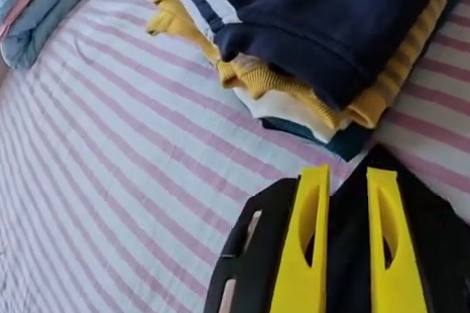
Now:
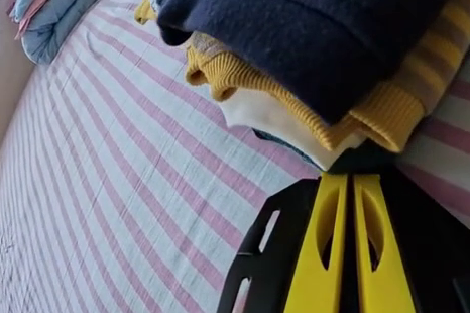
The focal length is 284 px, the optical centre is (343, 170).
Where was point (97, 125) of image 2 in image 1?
[99, 126]
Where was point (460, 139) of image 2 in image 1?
[409, 122]
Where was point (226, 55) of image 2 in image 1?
[263, 68]
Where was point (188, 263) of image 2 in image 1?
[211, 228]
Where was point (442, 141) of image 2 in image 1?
[396, 124]
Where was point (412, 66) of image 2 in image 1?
[381, 79]
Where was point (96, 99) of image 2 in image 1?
[94, 102]
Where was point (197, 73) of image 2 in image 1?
[230, 80]
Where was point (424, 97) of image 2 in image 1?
[386, 96]
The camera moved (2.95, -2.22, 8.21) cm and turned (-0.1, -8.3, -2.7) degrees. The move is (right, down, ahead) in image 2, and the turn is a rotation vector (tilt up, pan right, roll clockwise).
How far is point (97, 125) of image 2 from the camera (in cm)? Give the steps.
In image 1: (99, 126)
Lens distortion: too large to triangulate
Depth by eye ≈ 31.6 cm
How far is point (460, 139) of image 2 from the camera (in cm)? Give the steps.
In image 1: (409, 122)
Lens distortion: too large to triangulate
Depth by eye ≈ 17.2 cm
